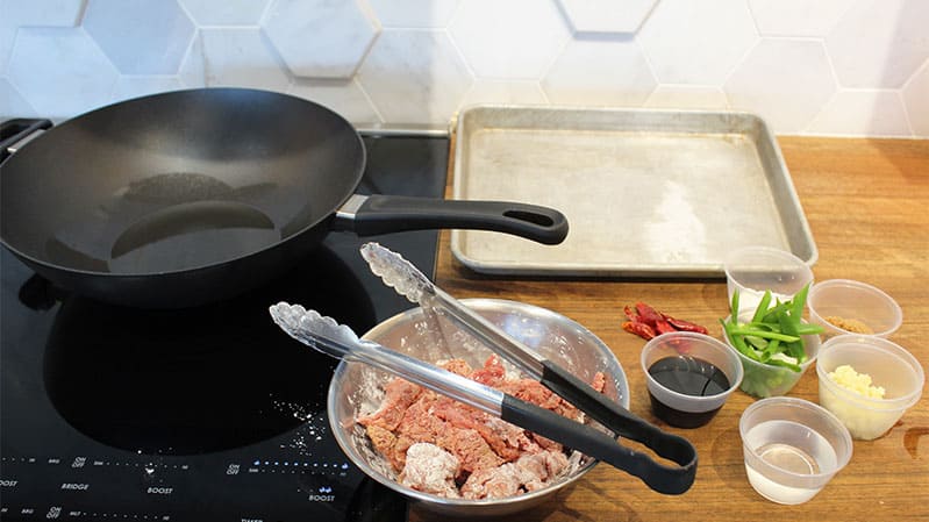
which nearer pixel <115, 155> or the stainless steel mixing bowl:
The stainless steel mixing bowl.
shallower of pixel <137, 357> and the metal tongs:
The metal tongs.
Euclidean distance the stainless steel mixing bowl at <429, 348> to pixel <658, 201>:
28 centimetres.
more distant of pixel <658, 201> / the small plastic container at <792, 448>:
Pixel <658, 201>.
